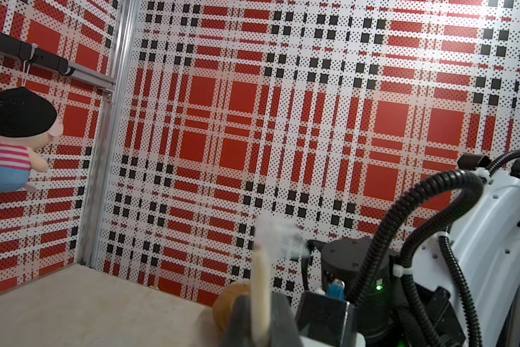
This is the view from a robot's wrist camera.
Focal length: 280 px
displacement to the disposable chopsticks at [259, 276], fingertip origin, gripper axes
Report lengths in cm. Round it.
0 to the right, 3 up, 1 back
